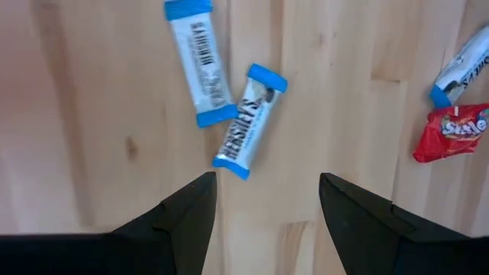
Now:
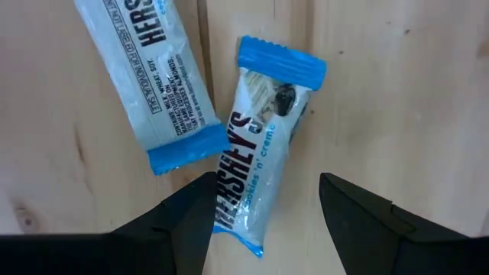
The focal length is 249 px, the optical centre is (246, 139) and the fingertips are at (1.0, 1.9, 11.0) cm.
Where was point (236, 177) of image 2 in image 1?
[241, 131]
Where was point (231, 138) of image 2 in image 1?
[240, 111]
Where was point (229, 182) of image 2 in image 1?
[237, 134]
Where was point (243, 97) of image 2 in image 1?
[249, 92]
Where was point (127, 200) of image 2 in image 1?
[181, 141]
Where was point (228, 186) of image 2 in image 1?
[236, 136]
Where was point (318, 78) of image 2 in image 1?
[284, 87]
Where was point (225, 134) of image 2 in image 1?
[237, 109]
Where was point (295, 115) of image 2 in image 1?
[274, 103]
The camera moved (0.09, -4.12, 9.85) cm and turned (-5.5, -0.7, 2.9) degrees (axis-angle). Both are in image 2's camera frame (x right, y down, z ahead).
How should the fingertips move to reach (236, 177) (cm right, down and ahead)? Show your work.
Match in image 1: (241, 131)
Lens distortion: small
Without the rotation = (241, 131) rotated by (5.5, 0.7, -2.9) degrees = (243, 107)
Shift in y = 107 - 177 = -70 px
Pixels from centre = 107 - 139 = -32 px
Depth = (focal length * move down - pixels from centre * move ahead) / shift = (249 * (-4.12) - (-32) * 9.85) / (-70) = (-1025.88 - (-315.2)) / (-70) = -710.68 / (-70) = 10.2 cm
Right of the camera = (x - centre x) * depth / focal length = (236 - 246) * 10.2 / 249 = -0.4 cm
Down from the camera = (y - centre y) * depth / focal length = (177 - 139) * 10.2 / 249 = 1.6 cm
Offset = (right, down, depth) - fingertips = (-0.4, 1.6, 10.2) - (1.0, 1.9, 11.0) = (-1.4, -0.3, -0.8) cm
Would the fingertips close on that exact spot? yes
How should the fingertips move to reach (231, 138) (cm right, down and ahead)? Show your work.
Match in image 1: (240, 111)
Lens distortion: small
Without the rotation = (240, 111) rotated by (5.5, 0.7, -2.9) degrees = (241, 87)
Shift in y = 87 - 138 = -51 px
Pixels from centre = 87 - 139 = -52 px
Depth = (focal length * move down - pixels from centre * move ahead) / shift = (249 * (-4.12) - (-52) * 9.85) / (-51) = (-1025.88 - (-512.2)) / (-51) = -513.68 / (-51) = 10.1 cm
Right of the camera = (x - centre x) * depth / focal length = (231 - 246) * 10.1 / 249 = -0.6 cm
Down from the camera = (y - centre y) * depth / focal length = (138 - 139) * 10.1 / 249 = 0.0 cm
Offset = (right, down, depth) - fingertips = (-0.6, 0.0, 10.1) - (1.0, 1.9, 11.0) = (-1.6, -1.9, -0.9) cm
Would the fingertips close on that exact spot? no
